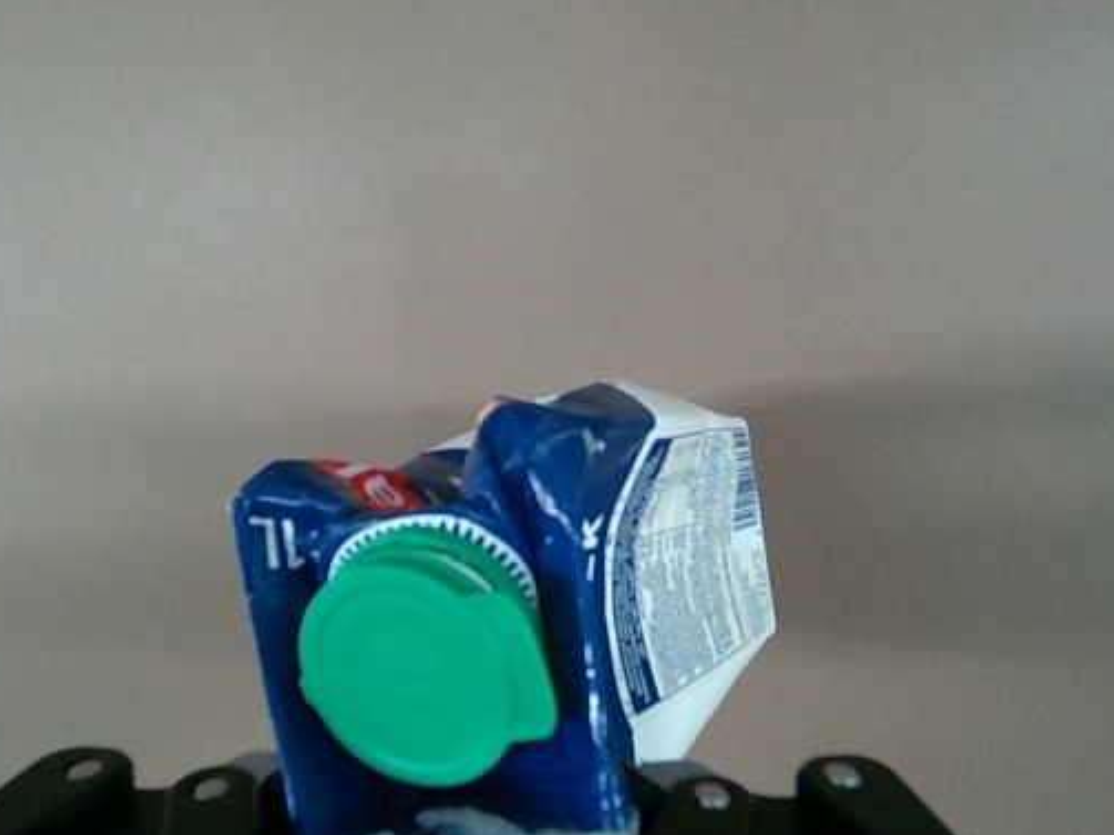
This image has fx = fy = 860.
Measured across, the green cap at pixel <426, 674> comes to 29mm.
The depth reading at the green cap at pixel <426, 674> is 99mm.
